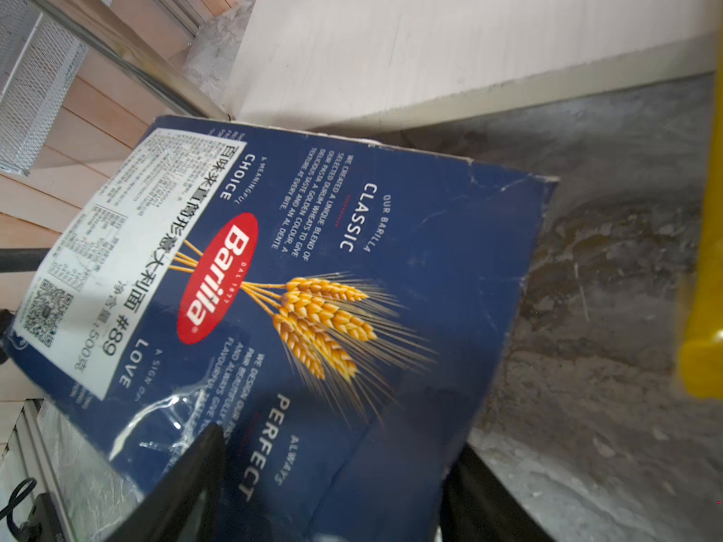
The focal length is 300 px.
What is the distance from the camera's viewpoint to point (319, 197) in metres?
0.12

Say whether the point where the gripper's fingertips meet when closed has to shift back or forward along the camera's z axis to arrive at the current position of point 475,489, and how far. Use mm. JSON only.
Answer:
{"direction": "back", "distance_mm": 21}

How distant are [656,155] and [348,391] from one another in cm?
18.3

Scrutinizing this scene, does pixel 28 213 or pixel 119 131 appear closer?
pixel 28 213

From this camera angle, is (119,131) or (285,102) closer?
(285,102)

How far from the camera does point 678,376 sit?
0.465 feet

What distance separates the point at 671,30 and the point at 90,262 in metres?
0.23

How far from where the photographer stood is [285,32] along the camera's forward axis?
0.24 m

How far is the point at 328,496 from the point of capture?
80 mm

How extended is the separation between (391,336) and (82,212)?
0.506 ft

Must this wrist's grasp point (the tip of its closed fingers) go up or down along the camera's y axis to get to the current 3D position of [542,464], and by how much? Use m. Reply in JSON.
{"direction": "down", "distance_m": 0.033}

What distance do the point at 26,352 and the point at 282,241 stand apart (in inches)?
4.76

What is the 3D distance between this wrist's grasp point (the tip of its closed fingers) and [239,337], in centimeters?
3.9

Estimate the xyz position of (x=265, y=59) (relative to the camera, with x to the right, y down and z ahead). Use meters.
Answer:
(-0.083, -0.168, 0.244)

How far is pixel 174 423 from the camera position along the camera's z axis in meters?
0.09

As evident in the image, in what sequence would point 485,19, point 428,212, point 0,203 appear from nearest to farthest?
1. point 428,212
2. point 485,19
3. point 0,203

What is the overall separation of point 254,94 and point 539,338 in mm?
252

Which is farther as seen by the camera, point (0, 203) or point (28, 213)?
point (28, 213)

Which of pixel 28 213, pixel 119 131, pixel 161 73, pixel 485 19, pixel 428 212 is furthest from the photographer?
pixel 119 131

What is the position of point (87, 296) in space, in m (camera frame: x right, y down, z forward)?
(-0.114, 0.010, 0.112)

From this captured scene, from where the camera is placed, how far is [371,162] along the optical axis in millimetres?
120

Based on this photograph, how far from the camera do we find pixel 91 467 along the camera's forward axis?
1.022ft

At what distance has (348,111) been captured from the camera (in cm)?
17.9

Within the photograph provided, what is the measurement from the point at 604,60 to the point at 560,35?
0.02m

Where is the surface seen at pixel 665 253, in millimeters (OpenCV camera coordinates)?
(132, -8, 154)

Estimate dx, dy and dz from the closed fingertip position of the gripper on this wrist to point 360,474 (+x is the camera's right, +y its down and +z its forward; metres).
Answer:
(0.014, 0.001, -0.013)

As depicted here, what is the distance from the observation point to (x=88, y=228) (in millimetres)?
124
